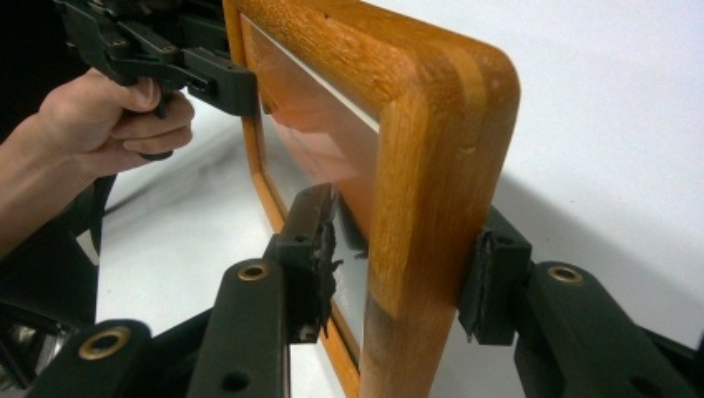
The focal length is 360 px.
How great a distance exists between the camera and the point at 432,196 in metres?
0.064

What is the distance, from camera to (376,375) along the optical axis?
0.090 meters

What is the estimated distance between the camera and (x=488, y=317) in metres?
0.076

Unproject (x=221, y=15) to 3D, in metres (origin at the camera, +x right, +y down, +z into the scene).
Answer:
(-0.085, -0.121, 0.236)

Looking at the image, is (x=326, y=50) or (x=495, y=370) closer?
(x=326, y=50)

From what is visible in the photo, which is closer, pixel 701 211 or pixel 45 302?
pixel 701 211

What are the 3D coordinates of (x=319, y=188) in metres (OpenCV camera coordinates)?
(-0.009, -0.003, 0.106)

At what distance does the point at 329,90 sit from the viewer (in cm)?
8.8

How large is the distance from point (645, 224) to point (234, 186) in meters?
0.249

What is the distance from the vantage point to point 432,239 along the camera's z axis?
0.070 m

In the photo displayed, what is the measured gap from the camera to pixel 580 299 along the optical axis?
0.063 metres

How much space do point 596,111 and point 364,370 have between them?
184 mm

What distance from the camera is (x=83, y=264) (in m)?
0.426

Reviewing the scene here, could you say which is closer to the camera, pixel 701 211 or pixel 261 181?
pixel 701 211

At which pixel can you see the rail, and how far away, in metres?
(430,125), 0.057 metres

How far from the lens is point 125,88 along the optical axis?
19.4 cm

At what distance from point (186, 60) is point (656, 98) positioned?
236mm

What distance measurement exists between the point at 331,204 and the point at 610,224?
0.126 metres
